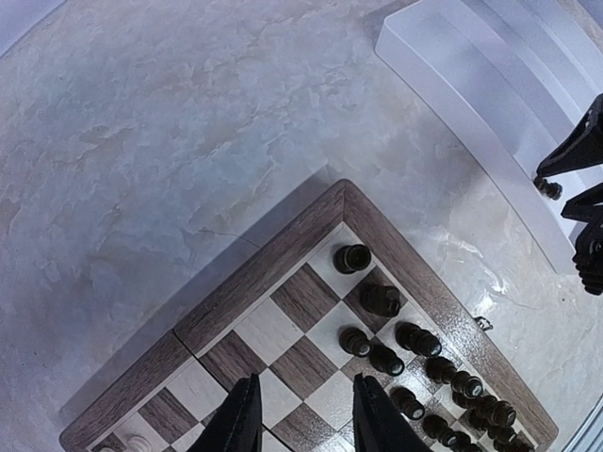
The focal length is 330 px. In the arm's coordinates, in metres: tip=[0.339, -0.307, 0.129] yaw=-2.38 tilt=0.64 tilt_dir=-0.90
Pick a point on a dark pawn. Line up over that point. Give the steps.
Dark pawn: pixel (415, 339)
Going straight down, the gripper lands at: (294, 343)
Gap right in the image ≈ 0.063 m
Gap up in the image ≈ 0.002 m
Image right, in the arm's axes = (cos(yaw), sin(yaw)) = (cos(-2.38), sin(-2.38)) = (-0.724, -0.690)
Image up, in the arm's axes = (-sin(yaw), cos(yaw)) = (0.690, -0.724)
Move = gap right * image right + gap up * image up = 0.063 * (-0.724, -0.690) + 0.002 * (0.690, -0.724) = (-0.044, -0.045) m
New position = tip + move = (0.339, -0.307) + (-0.044, -0.045) = (0.295, -0.352) m
Length of the move = sqrt((-0.044)^2 + (-0.045)^2) = 0.063 m
Lined up to begin with (within 0.02 m)? 0.063 >= 0.02, so no
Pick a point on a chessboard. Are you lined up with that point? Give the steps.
Chessboard: pixel (273, 322)
Going straight down, the gripper lands at: (294, 343)
Gap right in the image ≈ -0.012 m
Gap up in the image ≈ 0.013 m
Image right, in the arm's axes = (cos(yaw), sin(yaw)) = (cos(-2.38), sin(-2.38)) = (-0.724, -0.690)
Image up, in the arm's axes = (-sin(yaw), cos(yaw)) = (0.690, -0.724)
Move = gap right * image right + gap up * image up = -0.012 * (-0.724, -0.690) + 0.013 * (0.690, -0.724) = (0.018, -0.001) m
New position = tip + move = (0.339, -0.307) + (0.018, -0.001) = (0.357, -0.308) m
Length of the move = sqrt(0.018^2 + (-0.001)^2) = 0.018 m
Lined up (within 0.02 m)? 0.018 < 0.02, so yes
